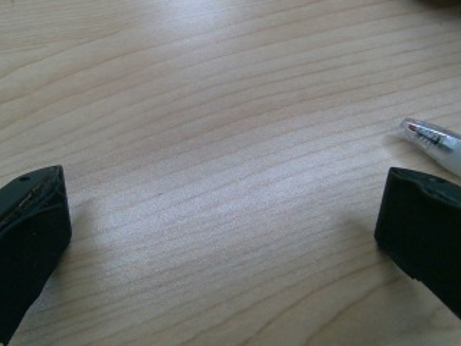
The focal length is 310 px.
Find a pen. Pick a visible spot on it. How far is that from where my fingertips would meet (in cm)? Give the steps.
Where the fingertips would meet: pixel (218, 178), depth ~ 11.2 cm
Pen: pixel (453, 147), depth ~ 9.6 cm
Forward = object depth - fingertip depth = 9.6 - 11.2 = -1.6 cm
Right of the fingertips ~ 7.2 cm
Down from the fingertips ~ -1.0 cm
Straight-line distance = sqrt(forward**2 + right**2 + down**2) = sqrt((-1.6)**2 + 7.2**2 + (-1.0)**2) = 7.4 cm
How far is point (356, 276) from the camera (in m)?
0.090
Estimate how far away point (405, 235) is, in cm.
7.4
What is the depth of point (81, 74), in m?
0.121
